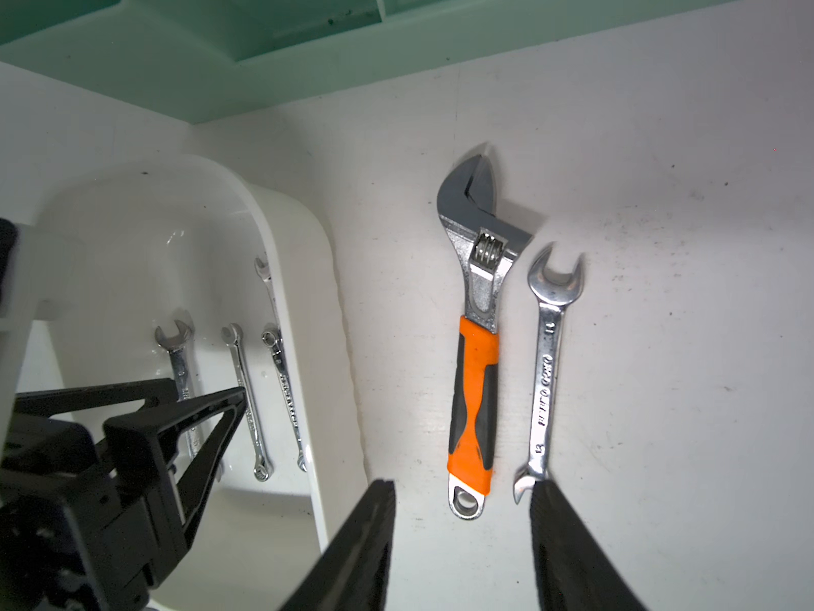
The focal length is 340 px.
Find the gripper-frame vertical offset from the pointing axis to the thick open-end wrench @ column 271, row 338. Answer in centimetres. 3.5 centimetres down
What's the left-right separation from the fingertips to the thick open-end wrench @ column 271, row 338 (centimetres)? 12.6 centimetres left
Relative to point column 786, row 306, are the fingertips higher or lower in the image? lower
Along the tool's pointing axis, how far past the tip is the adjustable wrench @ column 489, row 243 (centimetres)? 11.5 centimetres
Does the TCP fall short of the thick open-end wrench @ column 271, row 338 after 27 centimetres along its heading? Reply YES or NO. NO
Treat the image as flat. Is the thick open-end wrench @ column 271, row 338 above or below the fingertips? above
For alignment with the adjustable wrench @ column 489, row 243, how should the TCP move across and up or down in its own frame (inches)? 0.7 inches right, 1.3 inches up
